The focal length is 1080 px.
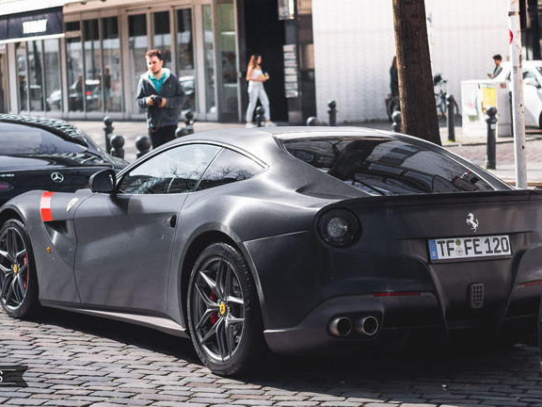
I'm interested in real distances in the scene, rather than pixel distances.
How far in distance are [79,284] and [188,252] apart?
130cm

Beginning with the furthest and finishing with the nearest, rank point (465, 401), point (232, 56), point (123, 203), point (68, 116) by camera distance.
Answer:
point (68, 116) > point (232, 56) > point (123, 203) > point (465, 401)

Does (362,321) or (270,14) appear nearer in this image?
(362,321)

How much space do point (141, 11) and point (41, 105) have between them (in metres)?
8.23

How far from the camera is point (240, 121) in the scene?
1231 inches

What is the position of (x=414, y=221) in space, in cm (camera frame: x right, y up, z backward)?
(70, -9, -524)

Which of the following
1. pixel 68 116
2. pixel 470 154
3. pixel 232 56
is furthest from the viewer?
pixel 68 116

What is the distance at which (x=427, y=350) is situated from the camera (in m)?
6.06

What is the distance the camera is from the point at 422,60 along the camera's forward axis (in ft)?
31.3

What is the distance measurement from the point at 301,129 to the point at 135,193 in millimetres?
1086

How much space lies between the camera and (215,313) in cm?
571

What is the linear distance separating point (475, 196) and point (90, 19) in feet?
110

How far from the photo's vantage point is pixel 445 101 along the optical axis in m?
28.2

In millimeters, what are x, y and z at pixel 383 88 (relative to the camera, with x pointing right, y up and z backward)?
(3122, 3200, -29893)

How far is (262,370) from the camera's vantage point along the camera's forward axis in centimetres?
557

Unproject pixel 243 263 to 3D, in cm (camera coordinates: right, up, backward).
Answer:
(-14, -30, -542)

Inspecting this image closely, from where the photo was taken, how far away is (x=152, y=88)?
13452mm

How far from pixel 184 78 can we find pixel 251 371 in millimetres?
27769

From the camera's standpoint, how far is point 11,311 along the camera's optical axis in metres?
7.61

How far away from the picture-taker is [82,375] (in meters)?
5.85

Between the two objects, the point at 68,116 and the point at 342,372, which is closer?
the point at 342,372

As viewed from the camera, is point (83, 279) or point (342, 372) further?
point (83, 279)

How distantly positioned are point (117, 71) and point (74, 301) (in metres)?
29.9
